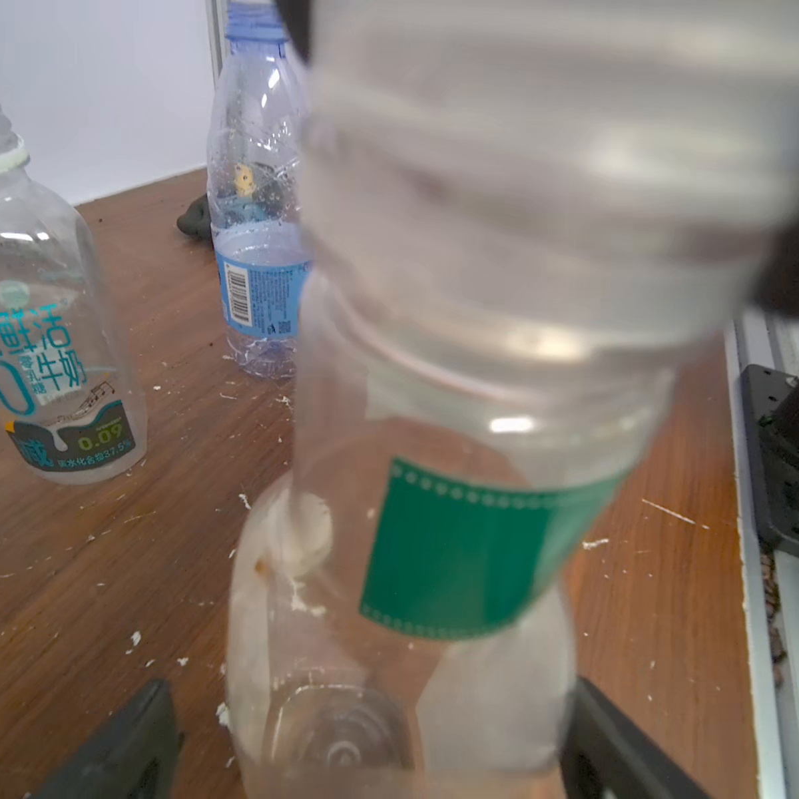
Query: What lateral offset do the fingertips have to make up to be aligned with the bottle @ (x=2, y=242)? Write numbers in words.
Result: Fourteen centimetres left
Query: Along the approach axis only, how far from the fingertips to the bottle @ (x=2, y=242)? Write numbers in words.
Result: Thirteen centimetres
